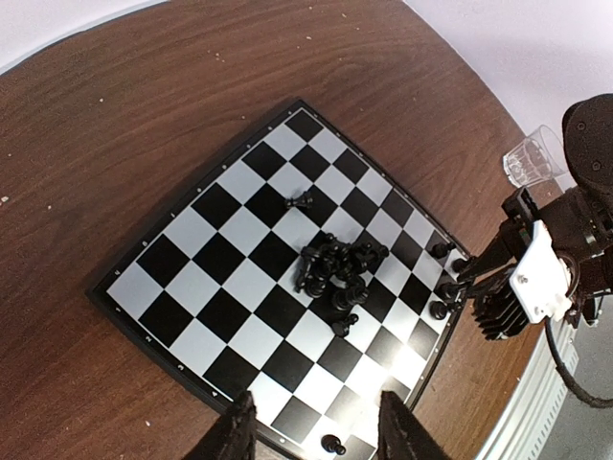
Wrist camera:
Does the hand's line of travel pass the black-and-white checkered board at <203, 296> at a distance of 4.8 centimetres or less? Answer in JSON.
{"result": false}
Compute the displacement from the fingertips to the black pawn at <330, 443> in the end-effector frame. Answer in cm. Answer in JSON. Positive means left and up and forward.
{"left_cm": -1.1, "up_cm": -15.7, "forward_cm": 7.6}
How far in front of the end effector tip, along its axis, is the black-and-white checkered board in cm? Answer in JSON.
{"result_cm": 13.0}
